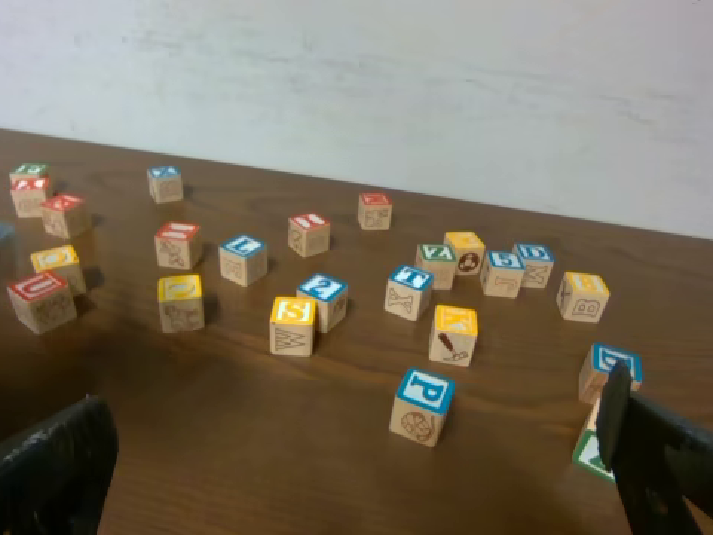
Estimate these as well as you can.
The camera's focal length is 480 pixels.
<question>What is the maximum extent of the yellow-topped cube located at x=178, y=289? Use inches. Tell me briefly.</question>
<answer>Taking its longest dimension, the yellow-topped cube located at x=178, y=289 measures about 1.6 in.</answer>
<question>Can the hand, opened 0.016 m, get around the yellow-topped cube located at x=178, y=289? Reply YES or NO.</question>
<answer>NO.</answer>
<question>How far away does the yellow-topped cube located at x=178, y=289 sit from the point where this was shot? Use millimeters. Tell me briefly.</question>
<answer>Looking through the camera, the yellow-topped cube located at x=178, y=289 is about 354 mm away.</answer>
